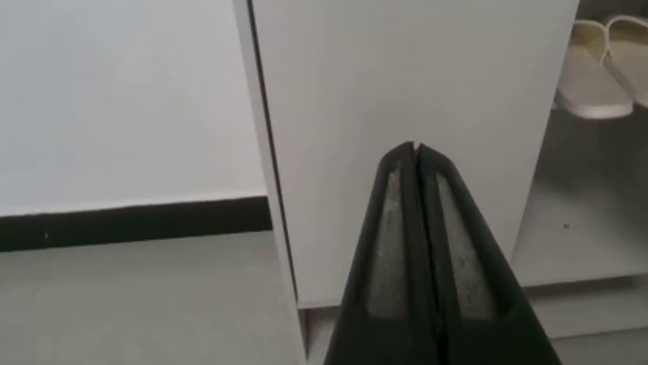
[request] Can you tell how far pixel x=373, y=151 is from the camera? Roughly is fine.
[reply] 409 millimetres
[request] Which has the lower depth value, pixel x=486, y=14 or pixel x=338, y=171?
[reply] pixel x=486, y=14
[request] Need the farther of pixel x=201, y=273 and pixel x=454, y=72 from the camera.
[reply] pixel x=201, y=273
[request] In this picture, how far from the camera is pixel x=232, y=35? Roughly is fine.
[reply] 619 millimetres
